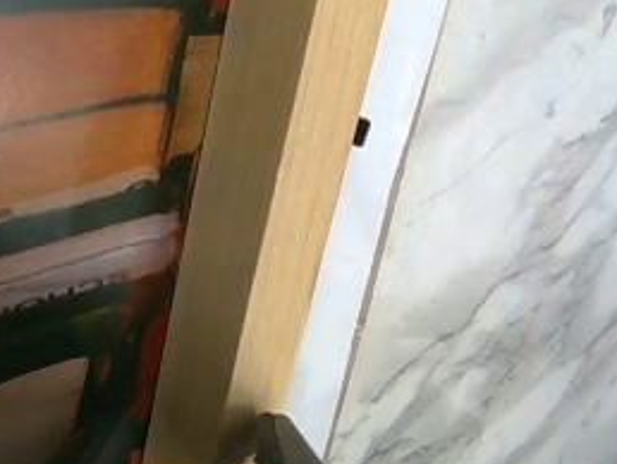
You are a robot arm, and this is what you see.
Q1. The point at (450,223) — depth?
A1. ~209 mm

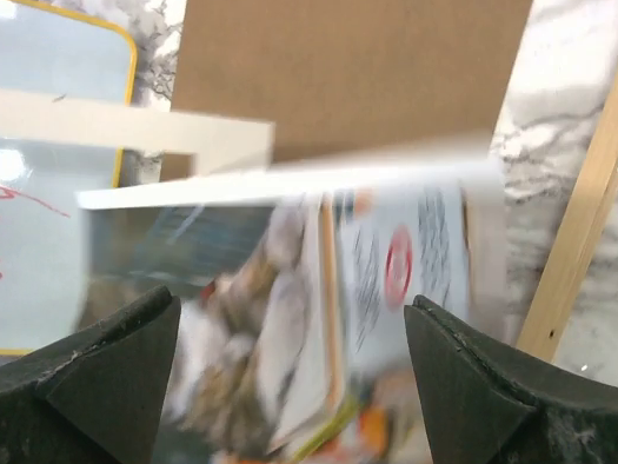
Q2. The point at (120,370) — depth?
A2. ~112 mm

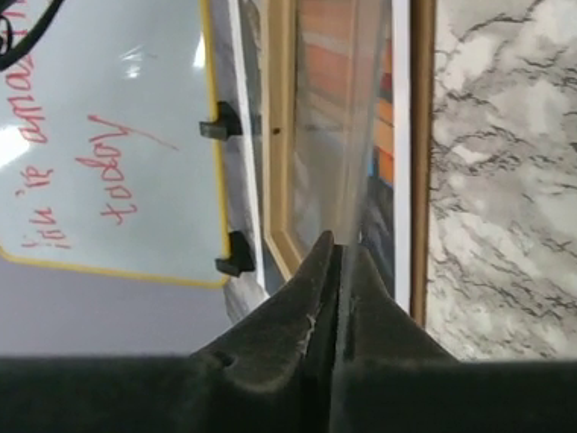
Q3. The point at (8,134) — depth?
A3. ~634 mm

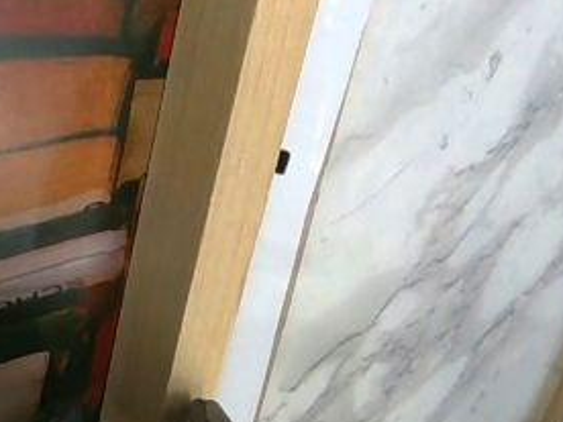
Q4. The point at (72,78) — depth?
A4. ~118 mm

